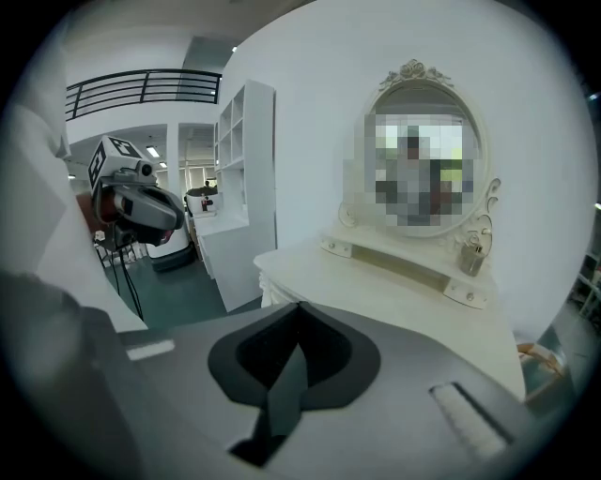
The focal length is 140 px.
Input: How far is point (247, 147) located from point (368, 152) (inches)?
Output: Straight line: 33.5 inches.
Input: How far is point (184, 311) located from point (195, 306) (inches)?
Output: Straight line: 5.2 inches.
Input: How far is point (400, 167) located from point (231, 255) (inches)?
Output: Straight line: 48.2 inches.
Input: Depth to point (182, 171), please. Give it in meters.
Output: It's roughly 3.347 meters from the lens.
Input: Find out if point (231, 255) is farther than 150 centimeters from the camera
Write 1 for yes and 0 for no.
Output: 0
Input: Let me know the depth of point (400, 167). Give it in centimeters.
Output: It's roughly 48.7 centimeters from the lens.
